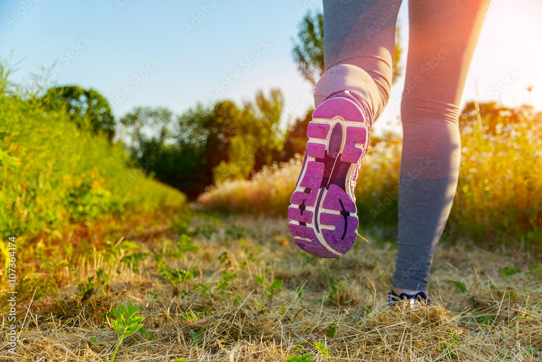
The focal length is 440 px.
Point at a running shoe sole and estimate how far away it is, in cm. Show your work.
Pixel: (330, 178)
Edges: (317, 255), (344, 92)
Size in the image = √((344 − 317)² + (255 − 92)²) = 165 px
Physical size ≈ 25.9 cm
Depth = focal length × physical size ÷ size in the image = 440 × 25.9 ÷ 165 = 69.1 cm
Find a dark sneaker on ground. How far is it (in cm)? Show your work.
Pixel: (410, 298)
Edges: (387, 298), (430, 300)
Size in the image = √((430 − 387)² + (300 − 298)²) = 43 px
Physical size ≈ 8.2 cm
Depth = focal length × physical size ÷ size in the image = 440 × 8.2 ÷ 43 = 83.9 cm
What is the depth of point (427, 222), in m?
0.83
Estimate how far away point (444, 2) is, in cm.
79.6
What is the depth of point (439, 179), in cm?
83.4
